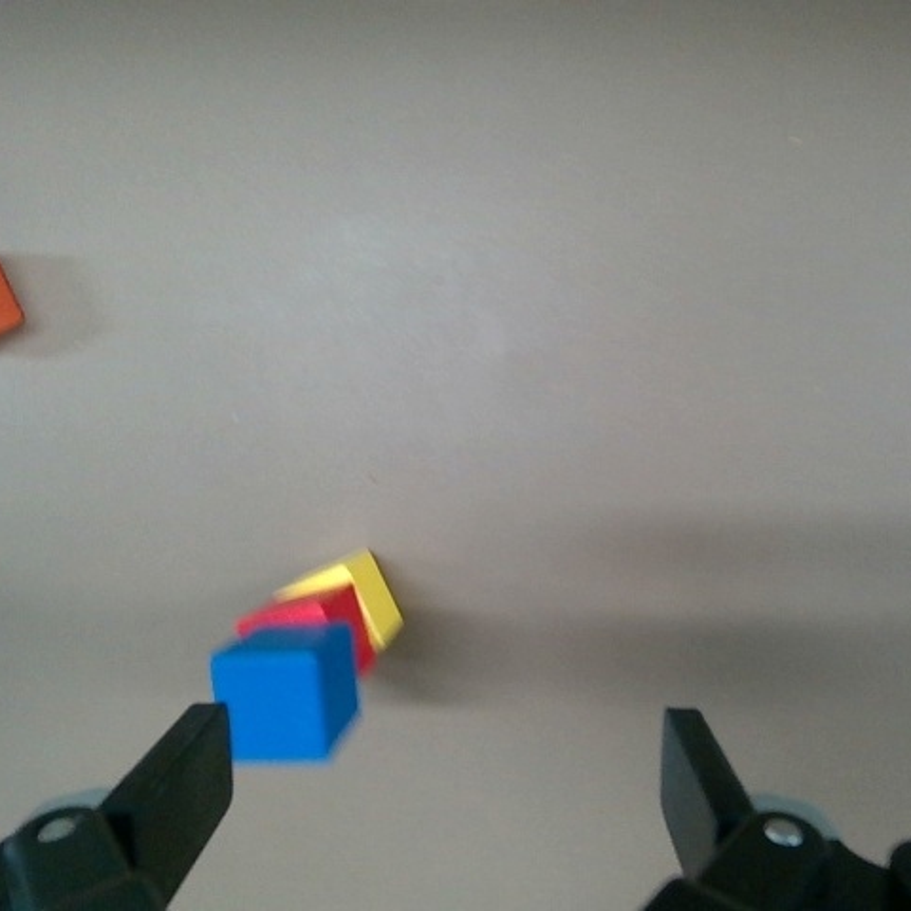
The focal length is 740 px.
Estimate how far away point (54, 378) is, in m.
0.471
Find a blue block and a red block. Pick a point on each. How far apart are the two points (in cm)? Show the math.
Blue block: pixel (285, 678), depth ≈ 31.4 cm
Red block: pixel (336, 606), depth ≈ 37.9 cm
Difference across the image ≈ 1.9 cm
Depth difference = 37.9 - 31.4 = 6.5 cm
Straight-line distance = √(difference across the image² + depth difference²) = √(1.9² + 6.5²) = 6.8 cm
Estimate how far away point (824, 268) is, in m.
0.418
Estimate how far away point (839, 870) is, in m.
0.101
